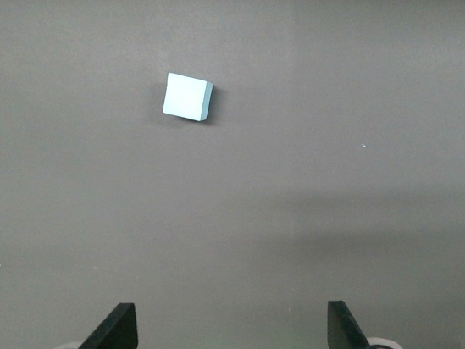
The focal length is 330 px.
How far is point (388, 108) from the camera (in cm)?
54.5
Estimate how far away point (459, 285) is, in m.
0.630
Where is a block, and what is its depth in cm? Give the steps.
Position in the image: (188, 93)
Opposite edges: (182, 117), (191, 77)
Span in pixels = √((191 − 182)² + (117 − 77)²) = 41 px
Physical span ≈ 5.8 cm
Depth = focal length × physical span / span in pixels = 330 × 5.8 / 41 = 46.7 cm
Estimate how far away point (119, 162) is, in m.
0.573
